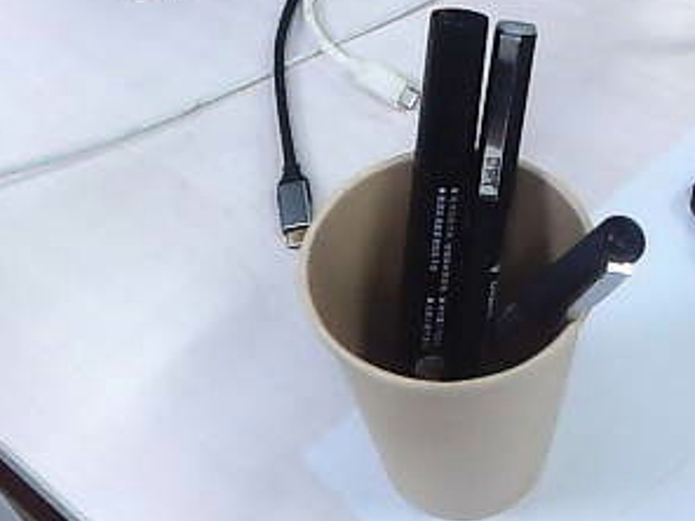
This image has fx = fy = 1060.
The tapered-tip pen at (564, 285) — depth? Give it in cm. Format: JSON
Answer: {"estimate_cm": 23.5}
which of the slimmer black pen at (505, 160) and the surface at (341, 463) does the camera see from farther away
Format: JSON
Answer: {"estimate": "surface at (341, 463)"}
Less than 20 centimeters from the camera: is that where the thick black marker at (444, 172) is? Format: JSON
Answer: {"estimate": false}
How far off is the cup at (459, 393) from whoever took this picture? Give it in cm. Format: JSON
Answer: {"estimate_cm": 24.6}
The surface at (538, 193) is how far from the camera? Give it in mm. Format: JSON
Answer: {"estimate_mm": 283}
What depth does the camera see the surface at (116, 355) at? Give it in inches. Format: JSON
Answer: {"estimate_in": 14.9}
